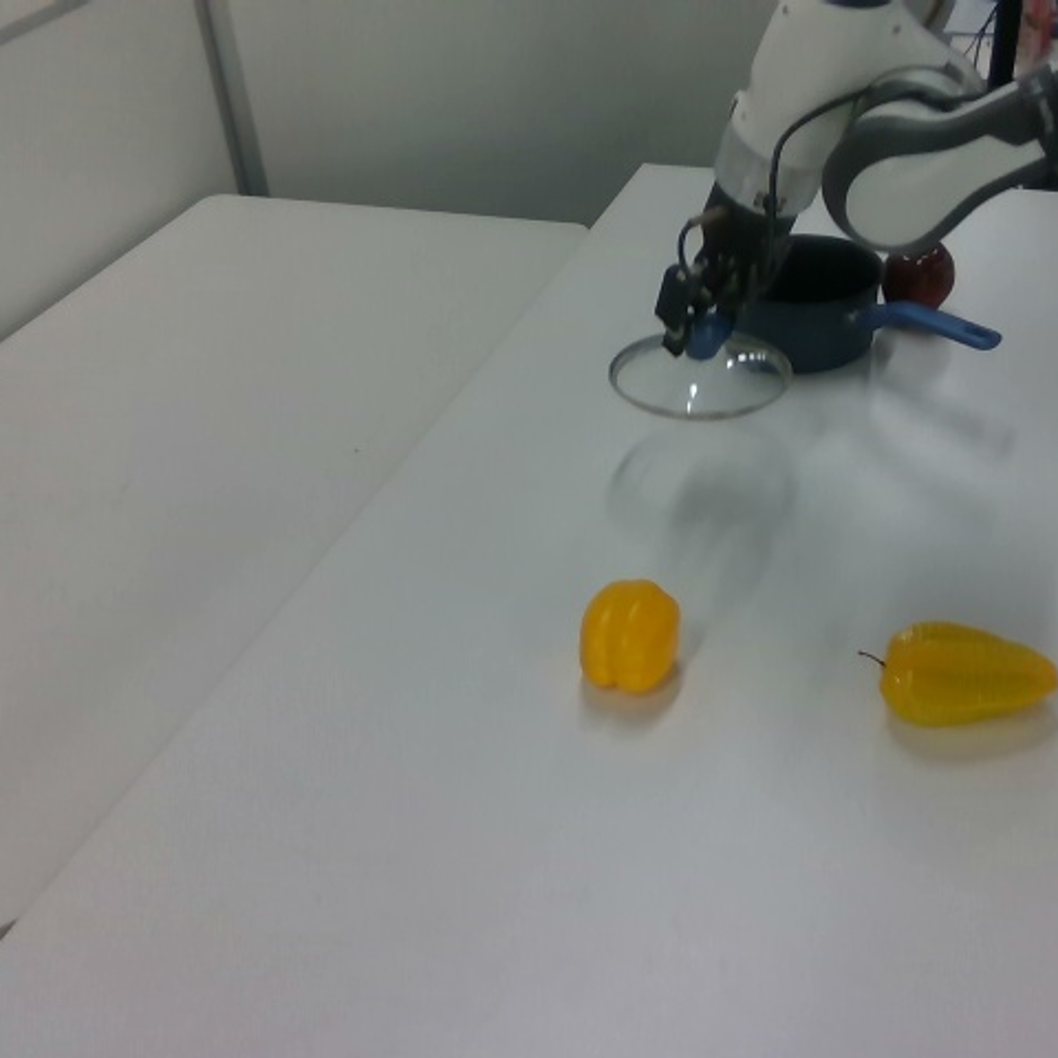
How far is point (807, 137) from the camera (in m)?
1.018
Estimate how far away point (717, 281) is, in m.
1.150
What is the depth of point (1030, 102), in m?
0.876
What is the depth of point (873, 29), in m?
0.952
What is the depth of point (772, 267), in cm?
120.4
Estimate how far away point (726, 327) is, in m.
1.242
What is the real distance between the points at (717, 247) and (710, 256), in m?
0.011
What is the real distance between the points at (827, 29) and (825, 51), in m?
0.016
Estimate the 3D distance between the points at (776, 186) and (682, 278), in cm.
11.4
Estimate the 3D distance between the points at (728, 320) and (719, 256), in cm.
12.1
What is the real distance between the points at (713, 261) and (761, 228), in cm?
5.4
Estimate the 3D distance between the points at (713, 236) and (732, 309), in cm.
12.5
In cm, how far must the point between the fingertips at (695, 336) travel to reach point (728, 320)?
3.5
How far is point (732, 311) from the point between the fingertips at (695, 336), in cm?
4.0
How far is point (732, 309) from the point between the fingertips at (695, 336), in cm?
4.1
